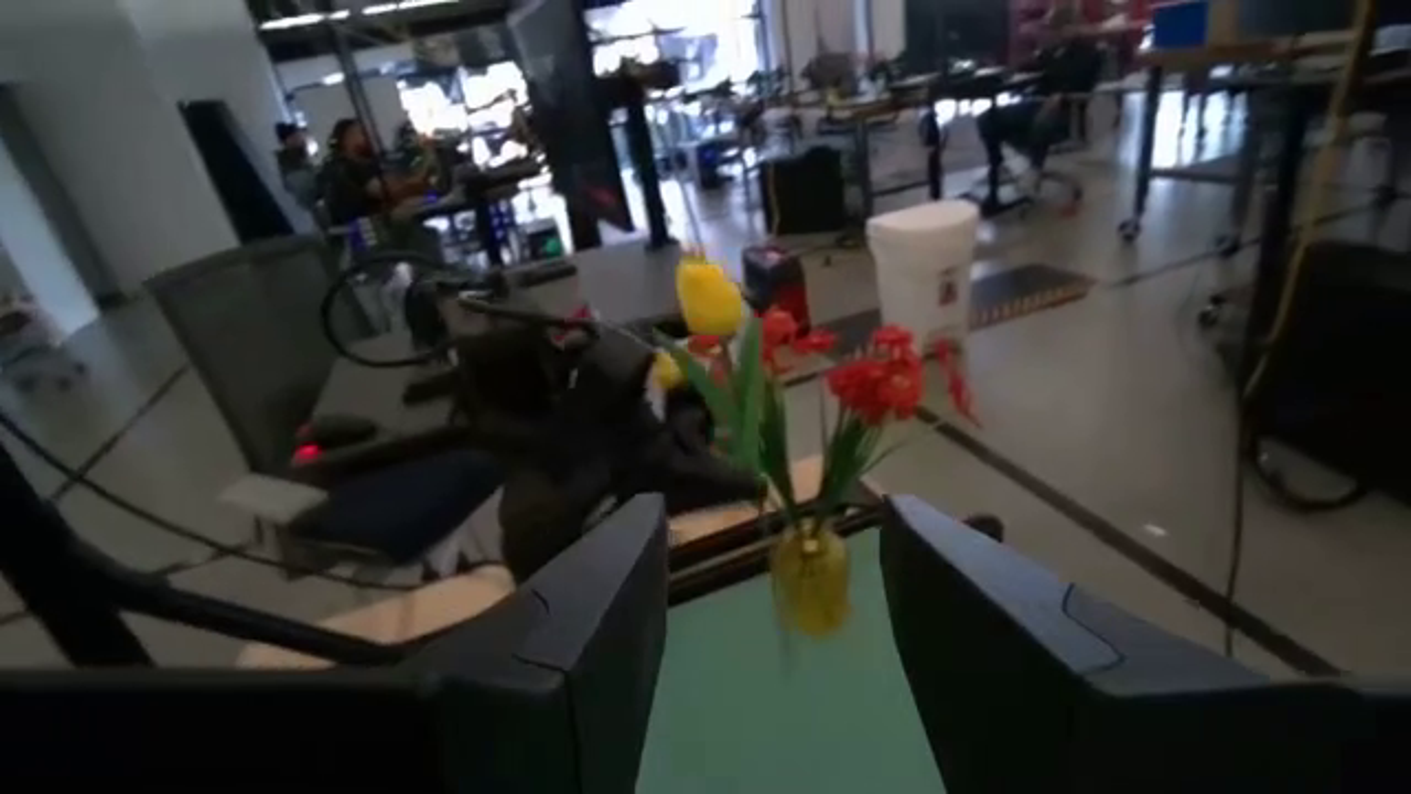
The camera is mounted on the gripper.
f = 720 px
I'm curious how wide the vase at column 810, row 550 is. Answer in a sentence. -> I'd estimate 7.0 cm.
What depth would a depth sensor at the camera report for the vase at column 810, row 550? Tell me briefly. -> About 68.0 cm.
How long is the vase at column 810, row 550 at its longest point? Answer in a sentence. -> I'd put the vase at column 810, row 550 at 11.4 cm.
